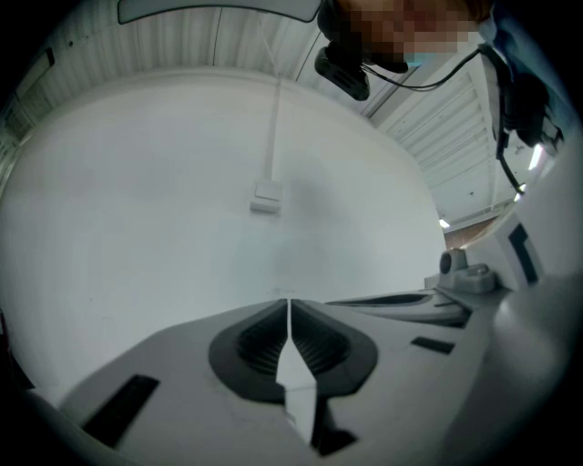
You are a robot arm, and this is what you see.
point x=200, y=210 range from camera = 33.4 centimetres.
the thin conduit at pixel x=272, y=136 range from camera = 49.5 centimetres.
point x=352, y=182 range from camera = 59.0 centimetres.
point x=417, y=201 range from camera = 90.2 centimetres.
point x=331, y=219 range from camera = 47.9 centimetres.
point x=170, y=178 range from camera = 32.0 centimetres.
